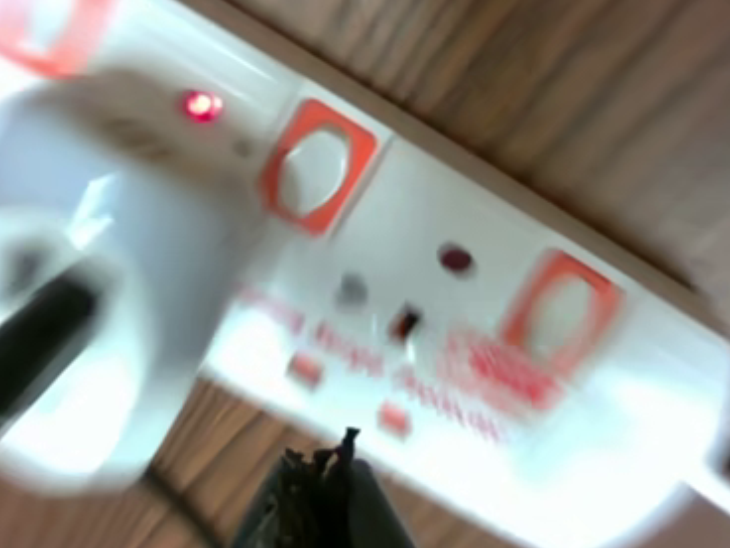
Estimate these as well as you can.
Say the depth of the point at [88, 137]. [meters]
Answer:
0.086 m
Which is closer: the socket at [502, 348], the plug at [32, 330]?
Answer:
the plug
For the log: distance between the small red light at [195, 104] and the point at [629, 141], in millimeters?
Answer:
87 mm
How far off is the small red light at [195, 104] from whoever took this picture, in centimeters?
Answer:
11.3 cm
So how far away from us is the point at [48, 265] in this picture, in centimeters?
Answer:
9.1 cm
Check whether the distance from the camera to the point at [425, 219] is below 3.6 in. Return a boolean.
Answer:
false
